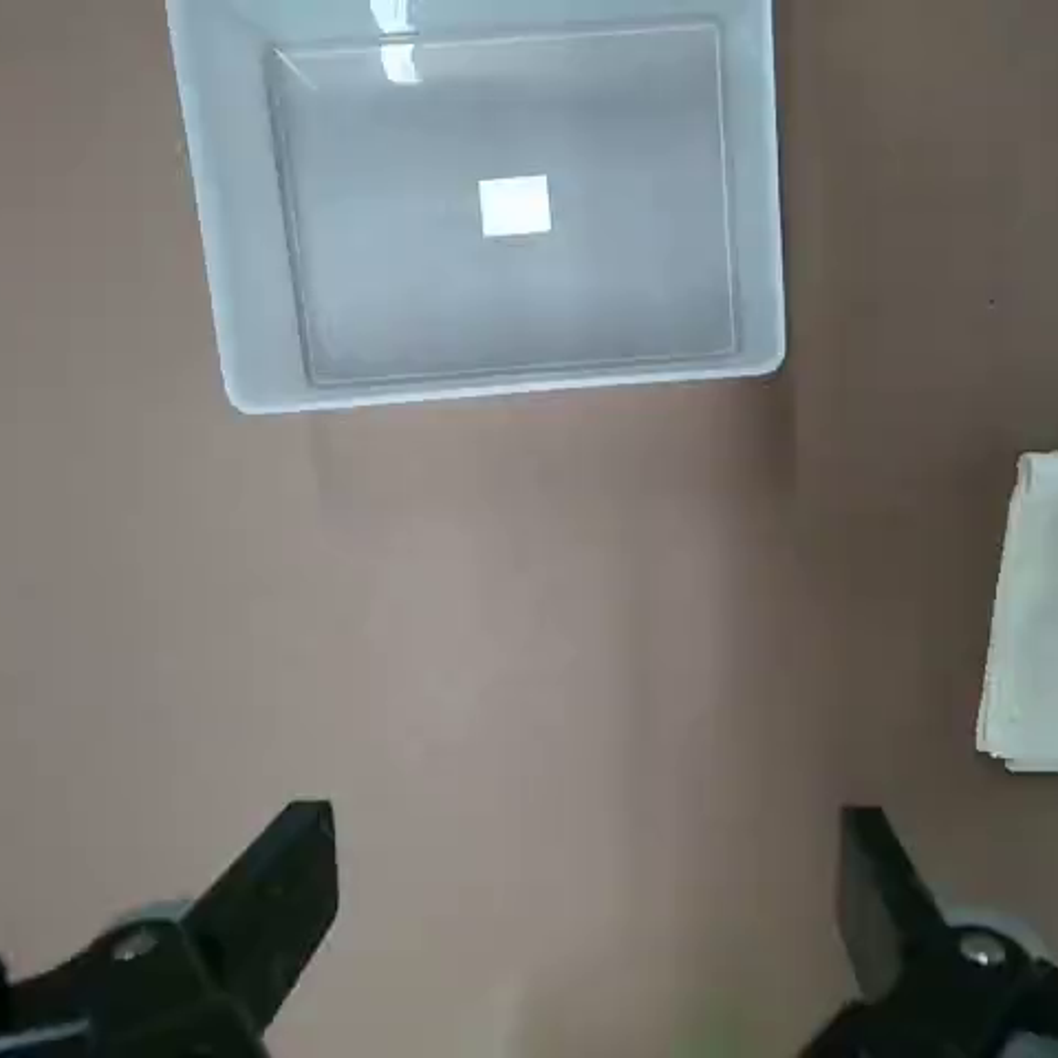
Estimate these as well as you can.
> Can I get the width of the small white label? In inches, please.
around 2 inches
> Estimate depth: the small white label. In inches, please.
around 22 inches
